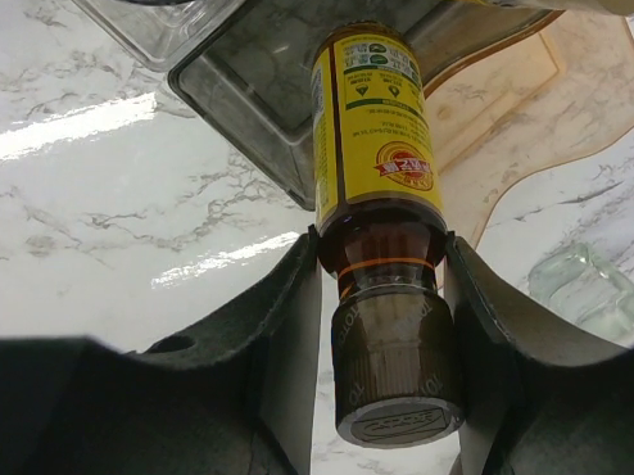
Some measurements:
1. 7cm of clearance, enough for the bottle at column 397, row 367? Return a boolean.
True
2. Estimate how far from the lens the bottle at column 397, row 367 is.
103mm.
